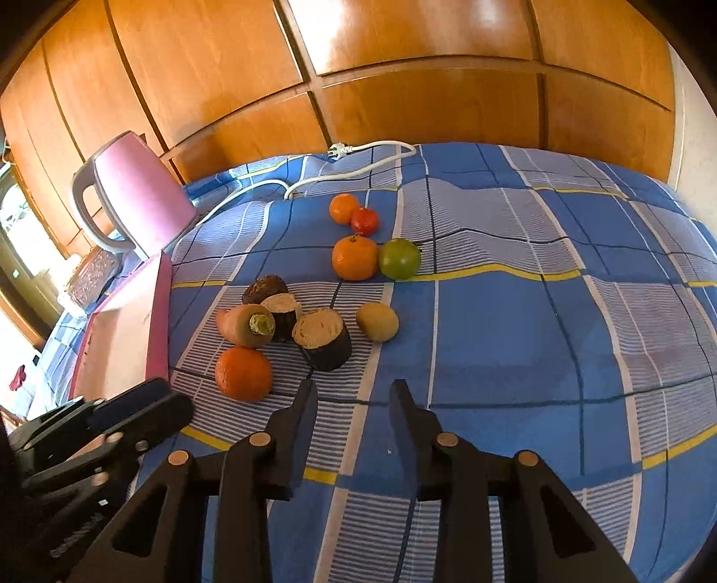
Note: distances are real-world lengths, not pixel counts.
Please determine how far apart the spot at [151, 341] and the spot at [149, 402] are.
around 10.9 centimetres

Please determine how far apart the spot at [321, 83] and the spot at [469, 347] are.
around 46.2 centimetres

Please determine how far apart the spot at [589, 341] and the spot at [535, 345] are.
around 4.3 centimetres

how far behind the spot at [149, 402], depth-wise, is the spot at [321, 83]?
around 21.8 centimetres

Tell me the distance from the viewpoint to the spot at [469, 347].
around 16.1 centimetres

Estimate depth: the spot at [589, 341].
around 13.1 centimetres

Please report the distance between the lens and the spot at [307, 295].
around 23.0 centimetres

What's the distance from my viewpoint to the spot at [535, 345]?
around 14.6 centimetres

